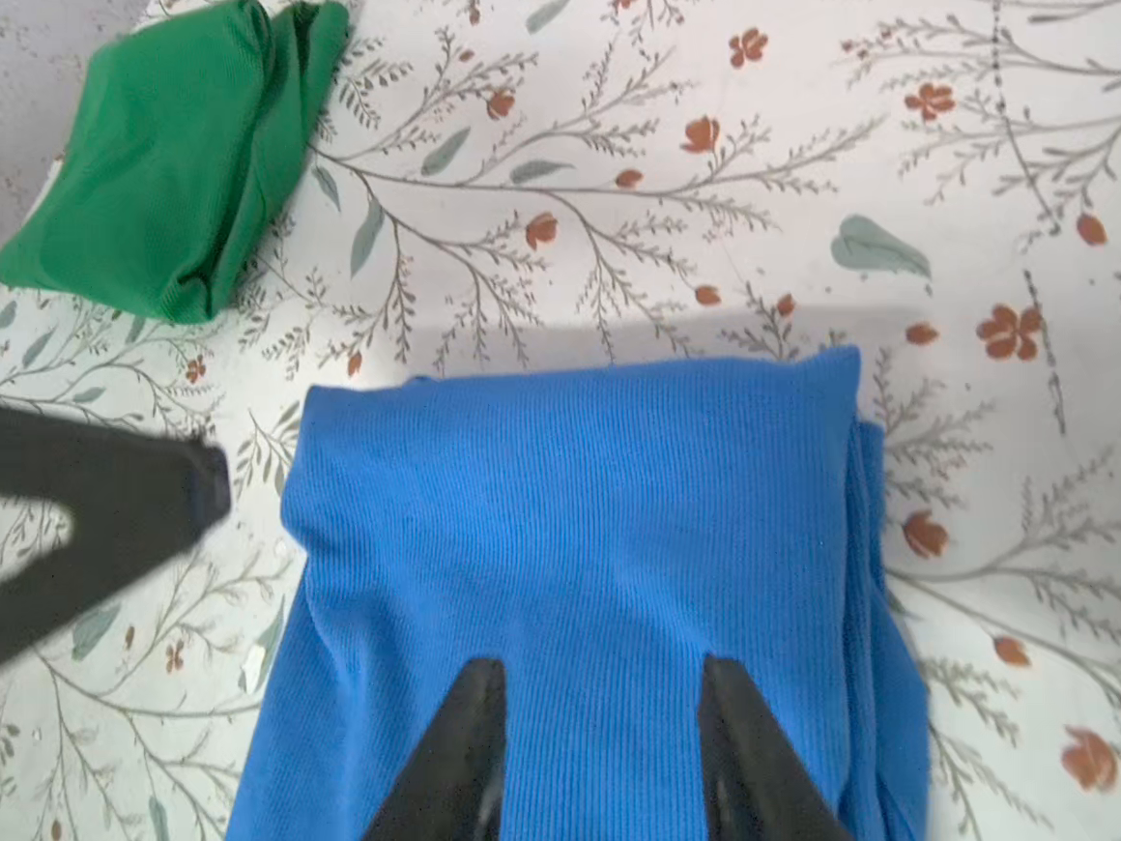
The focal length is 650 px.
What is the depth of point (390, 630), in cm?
20.2
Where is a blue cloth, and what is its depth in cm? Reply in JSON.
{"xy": [599, 527], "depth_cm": 18.1}
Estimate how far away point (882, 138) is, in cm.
22.4
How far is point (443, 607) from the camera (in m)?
0.198
